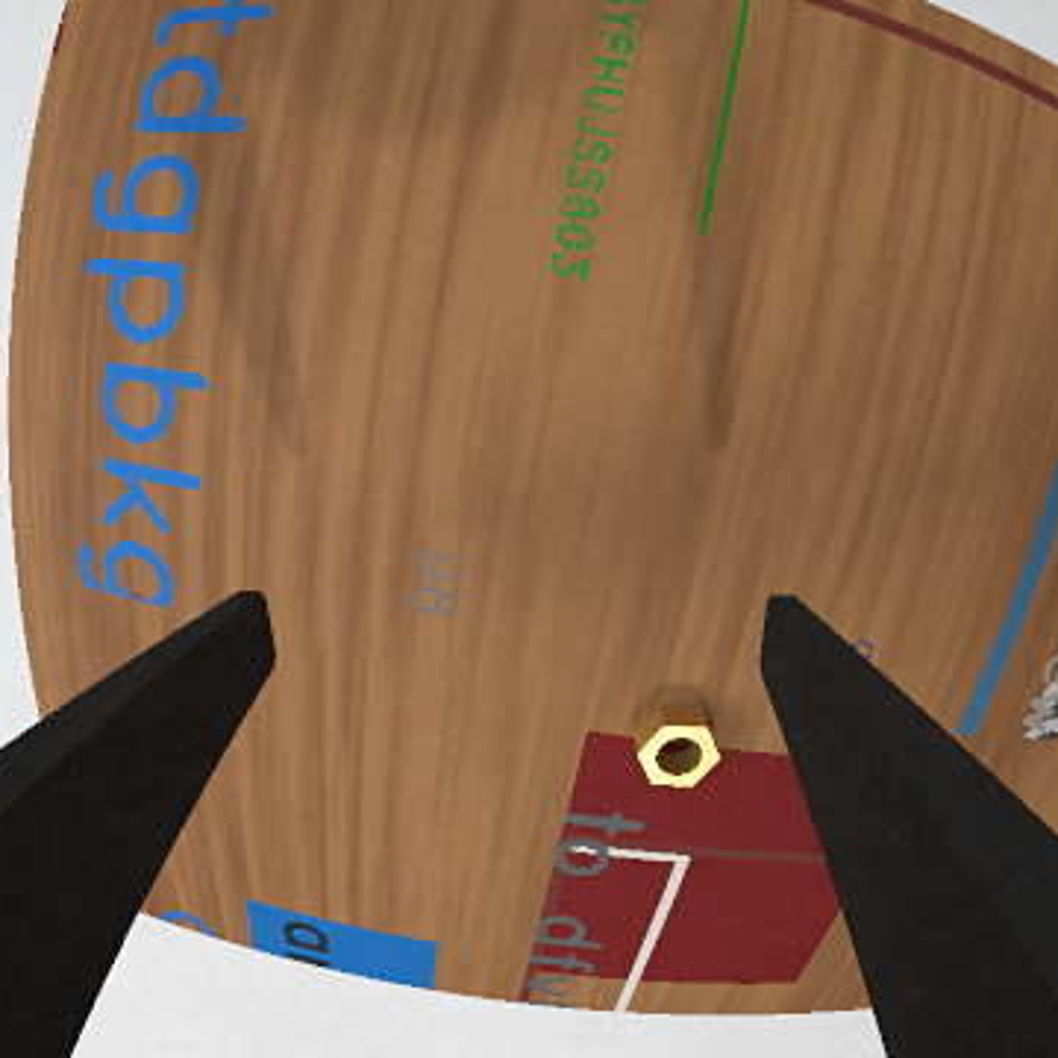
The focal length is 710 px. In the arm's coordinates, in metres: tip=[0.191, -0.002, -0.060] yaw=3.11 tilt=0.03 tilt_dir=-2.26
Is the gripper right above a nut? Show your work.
Nut: pixel (677, 762)
Where the gripper would land: (523, 549)
Gap right in the picture: about 0.033 m
Gap up in the picture: about -0.050 m
Picture right, in the arm's axes = (cos(yaw), sin(yaw)) = (cos(3.11), sin(3.11)) = (-1.000, 0.032)
Picture up, in the arm's axes = (-sin(yaw), cos(yaw)) = (-0.032, -1.000)
Move = gap right * picture right + gap up * picture up = 0.033 * (-1.000, 0.032) + (-0.050) * (-0.032, -1.000) = (-0.031, 0.051) m
New position = tip + move = (0.191, -0.002) + (-0.031, 0.051) = (0.160, 0.049) m
Distance to move = sqrt((-0.031)^2 + 0.051^2) = 0.060 m
Lined up (within 0.02 m)? 0.060 >= 0.02, so no
